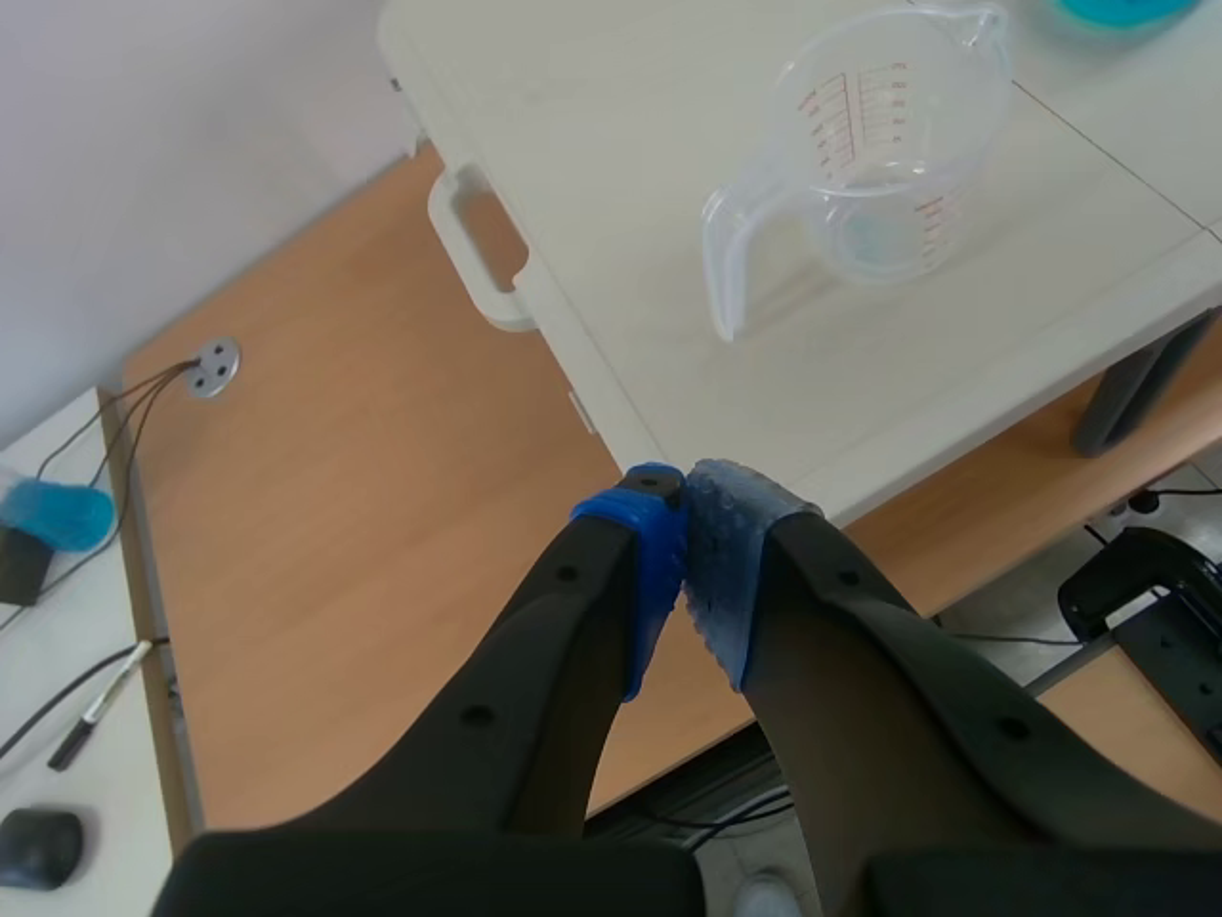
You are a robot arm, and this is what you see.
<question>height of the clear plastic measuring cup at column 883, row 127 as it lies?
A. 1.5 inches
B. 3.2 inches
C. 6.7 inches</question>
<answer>B</answer>
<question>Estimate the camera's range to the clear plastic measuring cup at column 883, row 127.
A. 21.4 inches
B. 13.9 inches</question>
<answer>B</answer>
